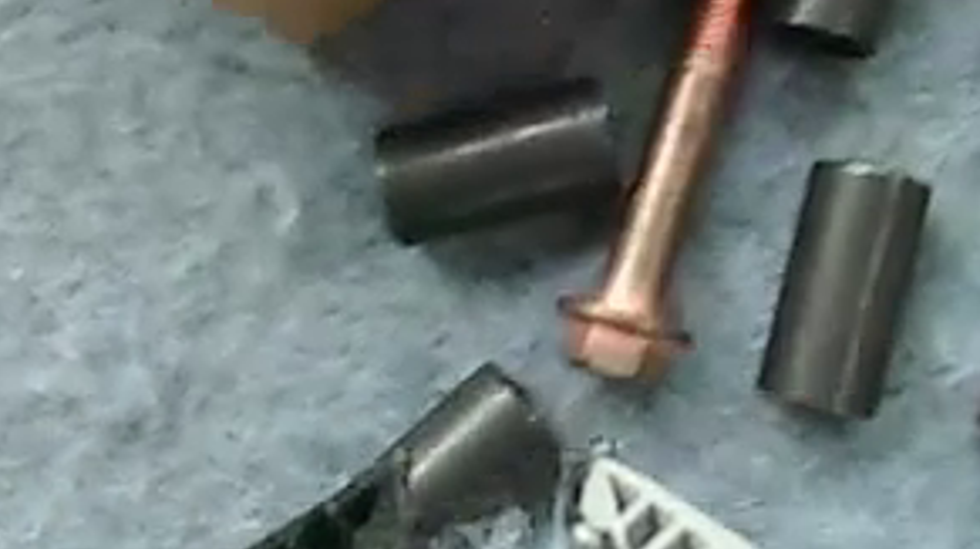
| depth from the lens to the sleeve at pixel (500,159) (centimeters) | 22 |
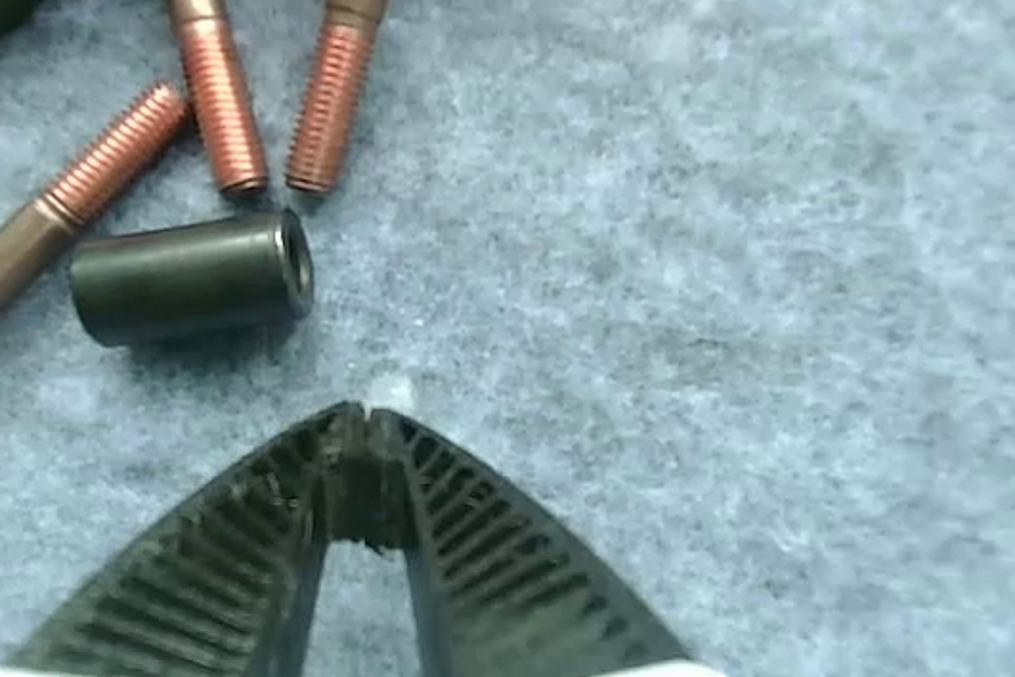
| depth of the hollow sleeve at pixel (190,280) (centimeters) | 13 |
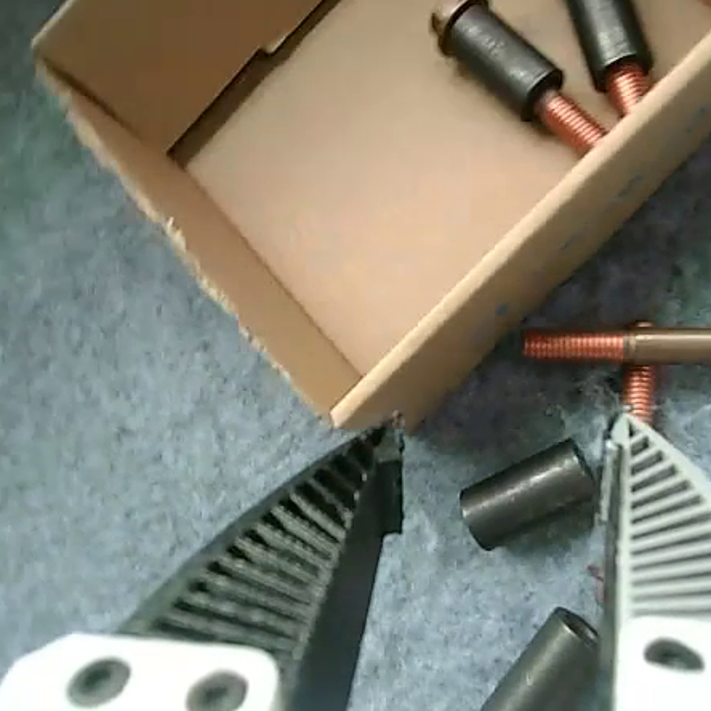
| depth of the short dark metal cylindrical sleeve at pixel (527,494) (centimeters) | 19 |
